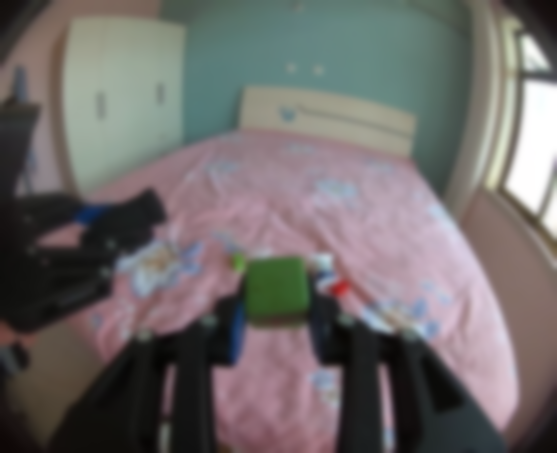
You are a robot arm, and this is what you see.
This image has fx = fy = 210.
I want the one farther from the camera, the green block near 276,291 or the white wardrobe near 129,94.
the white wardrobe
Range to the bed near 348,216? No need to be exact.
0.8 meters
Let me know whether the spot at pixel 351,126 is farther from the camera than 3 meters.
no
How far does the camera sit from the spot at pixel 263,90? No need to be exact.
1.9 meters
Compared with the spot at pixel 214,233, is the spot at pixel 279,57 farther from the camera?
yes
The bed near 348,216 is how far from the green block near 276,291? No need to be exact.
0.7 meters
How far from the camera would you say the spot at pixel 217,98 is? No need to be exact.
2.1 meters
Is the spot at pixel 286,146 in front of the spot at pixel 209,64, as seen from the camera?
yes
